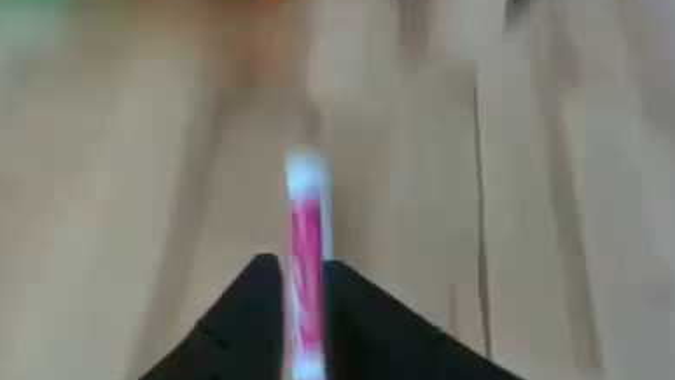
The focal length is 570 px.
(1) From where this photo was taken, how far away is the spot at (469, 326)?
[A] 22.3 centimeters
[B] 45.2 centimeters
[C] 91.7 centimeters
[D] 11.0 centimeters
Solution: [A] 22.3 centimeters
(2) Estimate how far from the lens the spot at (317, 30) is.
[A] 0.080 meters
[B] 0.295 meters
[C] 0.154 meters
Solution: [B] 0.295 meters
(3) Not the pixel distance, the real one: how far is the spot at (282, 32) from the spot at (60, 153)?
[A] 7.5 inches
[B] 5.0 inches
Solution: [B] 5.0 inches
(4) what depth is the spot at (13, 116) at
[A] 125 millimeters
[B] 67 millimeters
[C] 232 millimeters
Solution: [C] 232 millimeters
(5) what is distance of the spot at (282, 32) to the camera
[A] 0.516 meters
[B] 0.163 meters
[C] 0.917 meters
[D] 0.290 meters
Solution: [D] 0.290 meters
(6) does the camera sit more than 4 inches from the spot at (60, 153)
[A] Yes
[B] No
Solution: [A] Yes
